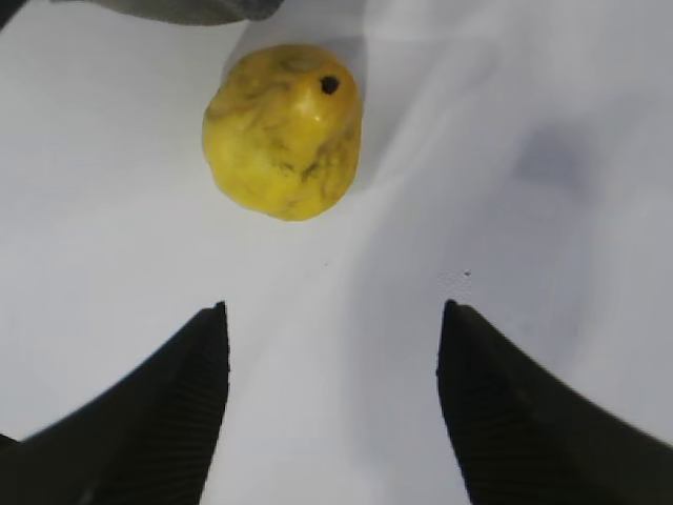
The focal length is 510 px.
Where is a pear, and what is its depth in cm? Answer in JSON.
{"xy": [282, 132], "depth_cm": 18.1}
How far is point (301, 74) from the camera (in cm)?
17.4
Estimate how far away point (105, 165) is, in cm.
24.3
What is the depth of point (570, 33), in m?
0.266
